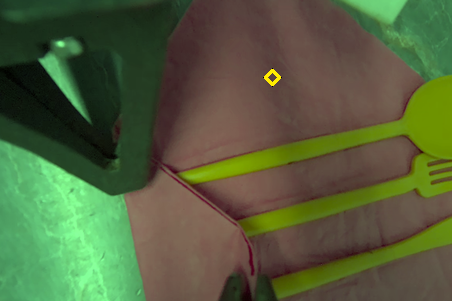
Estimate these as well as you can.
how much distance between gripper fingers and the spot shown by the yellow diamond 0.087m.
